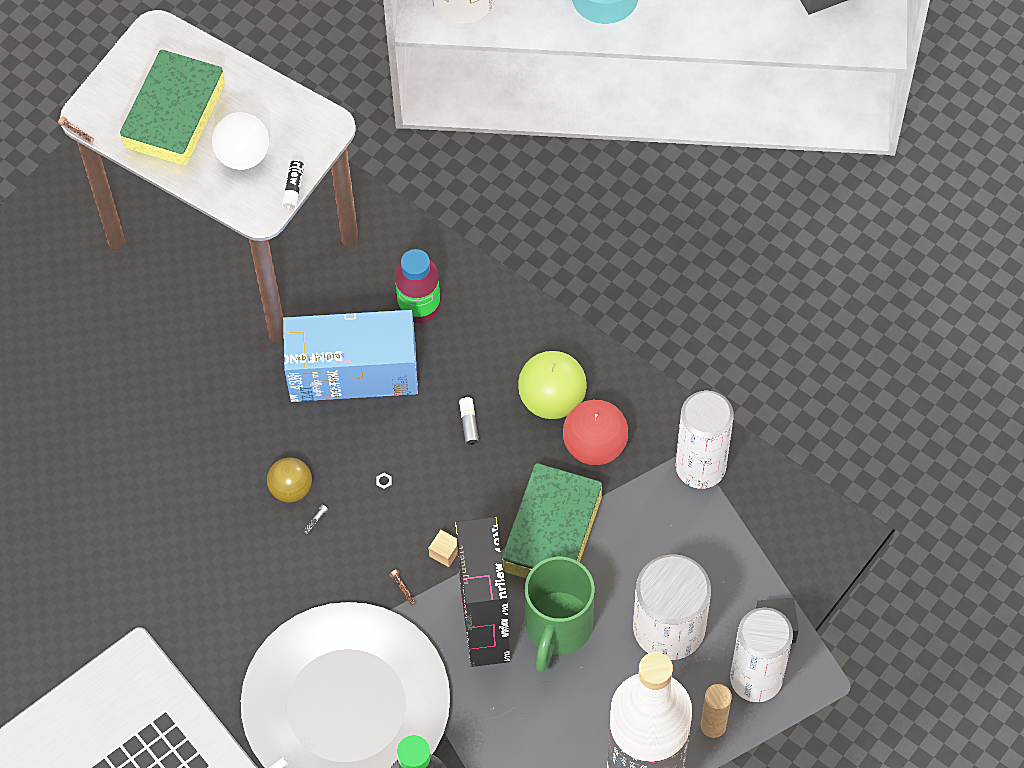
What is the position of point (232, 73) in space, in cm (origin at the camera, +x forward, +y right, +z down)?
(271.8, -28.7, -31.8)

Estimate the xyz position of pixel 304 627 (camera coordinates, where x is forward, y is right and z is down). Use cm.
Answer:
(269.8, -21.1, 24.8)

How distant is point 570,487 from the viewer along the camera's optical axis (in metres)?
2.74

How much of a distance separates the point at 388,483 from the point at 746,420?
0.93 m

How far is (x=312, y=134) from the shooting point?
268.5 centimetres

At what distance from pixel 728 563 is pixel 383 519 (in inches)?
14.23

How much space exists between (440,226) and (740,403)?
0.81m

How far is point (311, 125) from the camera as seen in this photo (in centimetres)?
269.0

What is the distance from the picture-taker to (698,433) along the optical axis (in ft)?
8.73

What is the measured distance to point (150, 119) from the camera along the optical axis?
8.733 ft

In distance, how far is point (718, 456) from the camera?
106.64 inches

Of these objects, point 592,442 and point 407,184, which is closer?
point 592,442

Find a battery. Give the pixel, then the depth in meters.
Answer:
(469, 421), 2.800 meters

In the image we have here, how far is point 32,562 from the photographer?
2.75m

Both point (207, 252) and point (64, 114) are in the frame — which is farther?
point (207, 252)

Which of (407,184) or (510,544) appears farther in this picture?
(407,184)

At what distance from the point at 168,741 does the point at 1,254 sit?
23.80 inches

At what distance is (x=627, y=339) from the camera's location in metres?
3.64

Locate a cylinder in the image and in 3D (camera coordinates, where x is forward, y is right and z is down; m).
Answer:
[715, 710], at (2.582, 0.198, 0.318)
